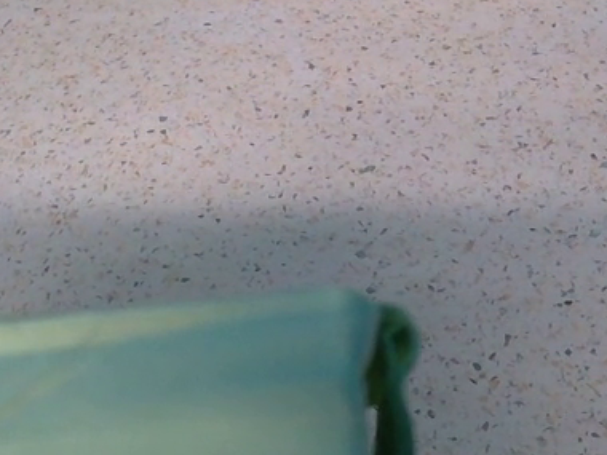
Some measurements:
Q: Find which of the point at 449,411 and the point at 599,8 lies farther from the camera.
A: point at 599,8
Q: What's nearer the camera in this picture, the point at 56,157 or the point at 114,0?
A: point at 56,157
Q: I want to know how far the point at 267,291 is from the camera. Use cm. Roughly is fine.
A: 25
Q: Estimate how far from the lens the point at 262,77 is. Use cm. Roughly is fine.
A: 33
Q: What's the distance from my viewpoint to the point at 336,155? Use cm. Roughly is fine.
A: 29
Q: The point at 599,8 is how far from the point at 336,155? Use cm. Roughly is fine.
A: 16
